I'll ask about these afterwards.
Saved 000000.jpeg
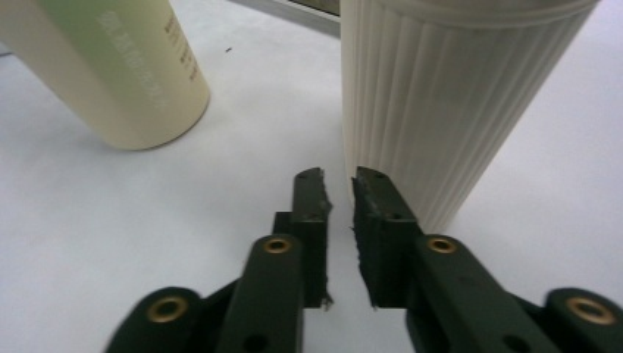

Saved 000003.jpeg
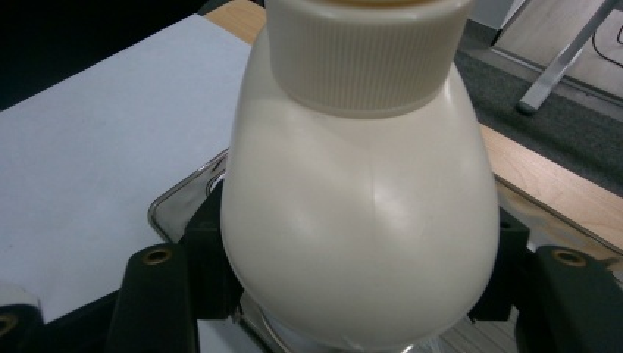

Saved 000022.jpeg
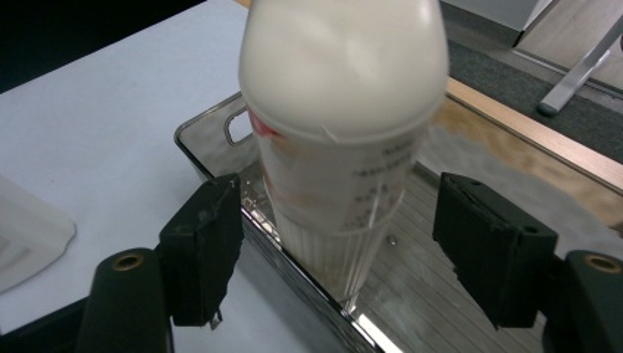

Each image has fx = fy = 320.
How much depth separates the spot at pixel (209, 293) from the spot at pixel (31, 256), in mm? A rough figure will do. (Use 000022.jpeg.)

140 millimeters

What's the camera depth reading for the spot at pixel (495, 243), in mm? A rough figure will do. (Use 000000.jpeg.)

153 millimeters

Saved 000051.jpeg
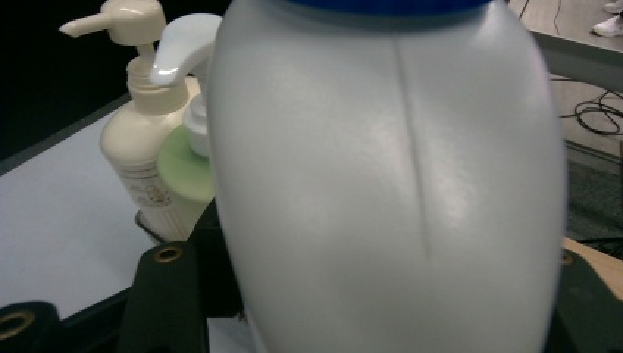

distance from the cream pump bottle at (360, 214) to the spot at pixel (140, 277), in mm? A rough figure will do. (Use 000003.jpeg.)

45 millimeters

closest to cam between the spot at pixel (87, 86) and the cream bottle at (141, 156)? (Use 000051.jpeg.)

the cream bottle at (141, 156)

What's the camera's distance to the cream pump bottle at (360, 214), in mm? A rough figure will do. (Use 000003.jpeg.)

60 millimeters

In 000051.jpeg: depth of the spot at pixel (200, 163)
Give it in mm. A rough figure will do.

178 millimeters

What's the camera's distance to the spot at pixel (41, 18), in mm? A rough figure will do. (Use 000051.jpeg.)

1058 millimeters

